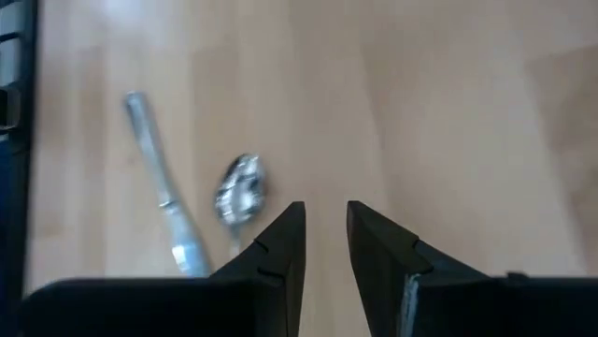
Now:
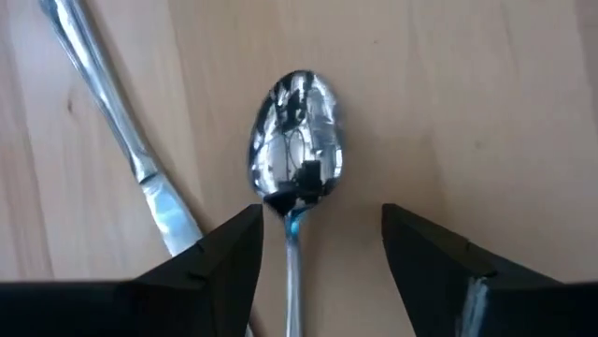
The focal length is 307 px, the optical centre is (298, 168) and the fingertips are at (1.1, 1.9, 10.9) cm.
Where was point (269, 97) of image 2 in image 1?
[232, 165]
